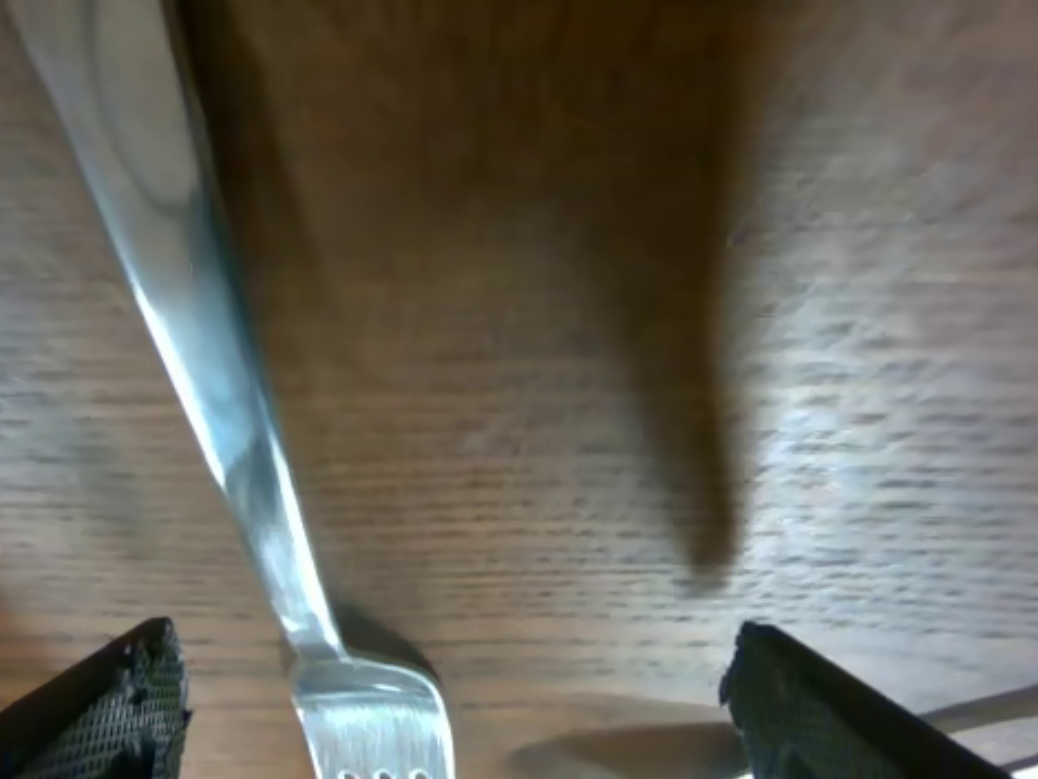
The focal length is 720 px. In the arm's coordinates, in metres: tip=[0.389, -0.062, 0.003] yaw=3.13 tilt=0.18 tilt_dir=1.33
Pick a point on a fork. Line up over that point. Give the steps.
Fork: pixel (100, 43)
Spot straight below the gripper: (458, 580)
Offset right in the picture: about -0.033 m
Offset up in the picture: about 0.073 m
Picture right, in the arm's axes = (cos(yaw), sin(yaw)) = (cos(3.13), sin(3.13)) = (-1.000, 0.012)
Picture up, in the arm's axes = (-sin(yaw), cos(yaw)) = (-0.012, -1.000)
Move = offset right * picture right + offset up * picture up = -0.033 * (-1.000, 0.012) + 0.073 * (-0.012, -1.000) = (0.032, -0.073) m
Target = tip + move = (0.389, -0.062) + (0.032, -0.073) = (0.421, -0.135) m
Distance to move = sqrt(0.032^2 + (-0.073)^2) = 0.080 m
Lined up to begin with (within 0.02 m)? 0.080 >= 0.02, so no
